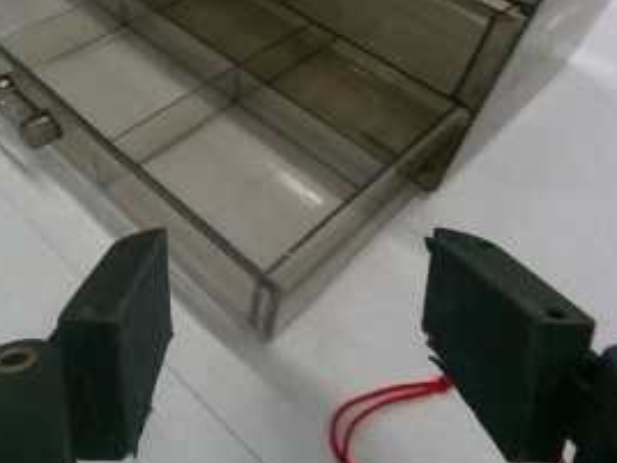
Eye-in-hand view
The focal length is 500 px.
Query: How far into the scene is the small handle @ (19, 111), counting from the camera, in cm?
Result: ~16.0 cm
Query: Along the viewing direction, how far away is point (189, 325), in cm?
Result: ~14.2 cm
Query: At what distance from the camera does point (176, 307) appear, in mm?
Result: ~145 mm
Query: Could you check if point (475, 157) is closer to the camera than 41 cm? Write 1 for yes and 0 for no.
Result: 1
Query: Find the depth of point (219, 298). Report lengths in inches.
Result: ~5.9 in
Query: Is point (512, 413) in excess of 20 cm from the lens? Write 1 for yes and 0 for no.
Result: 0
